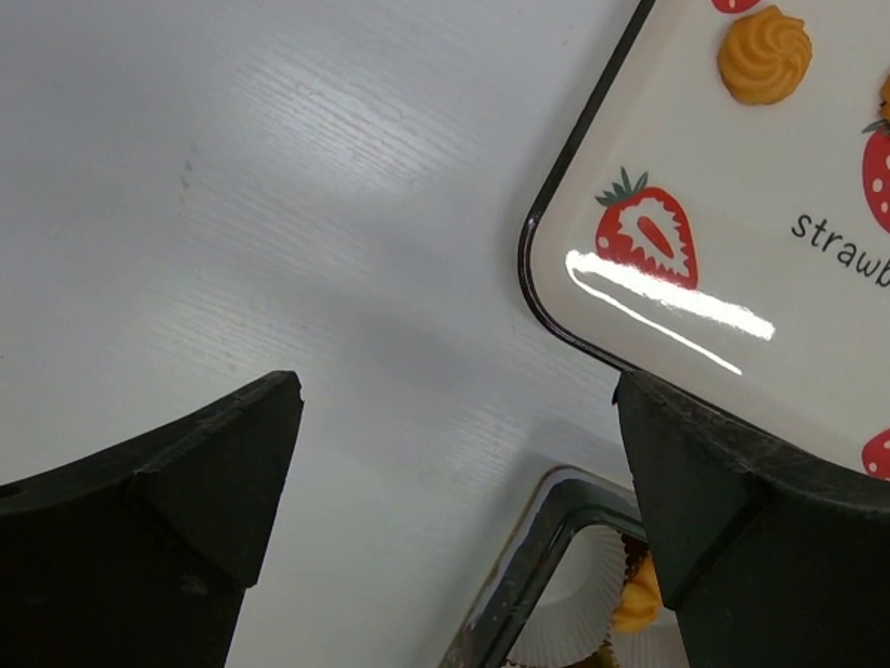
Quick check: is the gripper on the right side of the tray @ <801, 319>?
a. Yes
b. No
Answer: b
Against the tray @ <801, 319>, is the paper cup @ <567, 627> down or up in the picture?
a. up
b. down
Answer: b
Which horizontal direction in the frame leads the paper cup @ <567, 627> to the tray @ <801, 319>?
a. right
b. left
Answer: a
